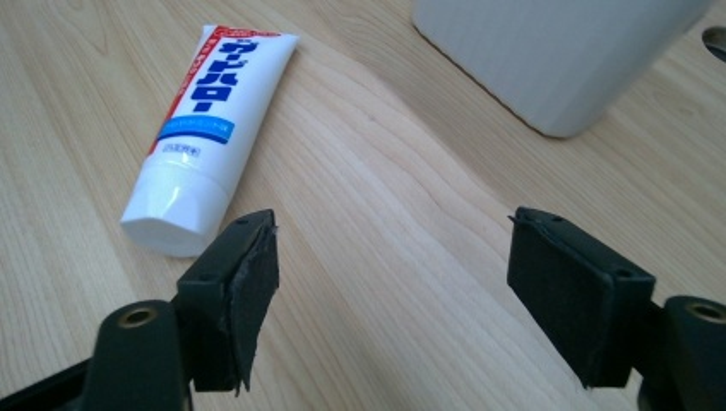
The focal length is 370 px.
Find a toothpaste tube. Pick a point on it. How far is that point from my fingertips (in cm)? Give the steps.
Where the fingertips would meet: pixel (391, 227), depth ~ 11.2 cm
Toothpaste tube: pixel (201, 149), depth ~ 16.4 cm
Forward = object depth - fingertip depth = 16.4 - 11.2 = 5.2 cm
Right of the fingertips ~ -8.0 cm
Down from the fingertips ~ -3.1 cm
Straight-line distance = sqrt(forward**2 + right**2 + down**2) = sqrt(5.2**2 + (-8.0)**2 + (-3.1)**2) = 10.0 cm
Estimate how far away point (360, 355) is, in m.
0.163
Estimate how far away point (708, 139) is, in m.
0.239
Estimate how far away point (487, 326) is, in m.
0.172
